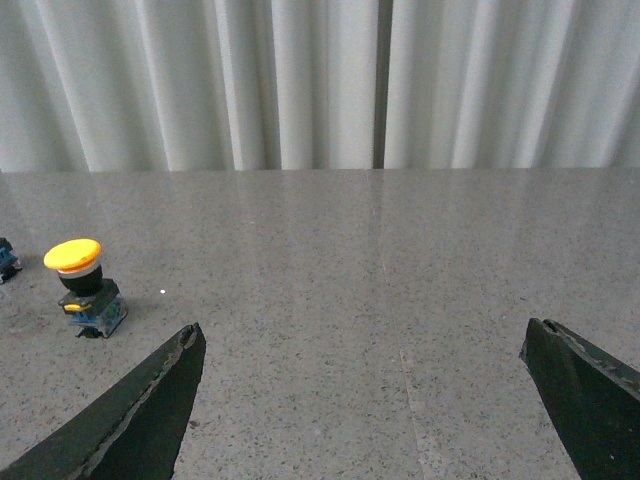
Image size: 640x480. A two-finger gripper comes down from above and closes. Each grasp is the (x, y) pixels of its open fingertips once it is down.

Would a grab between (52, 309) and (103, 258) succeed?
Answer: Yes

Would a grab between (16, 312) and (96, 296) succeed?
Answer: No

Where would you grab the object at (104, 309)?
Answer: [[42, 284], [122, 283]]

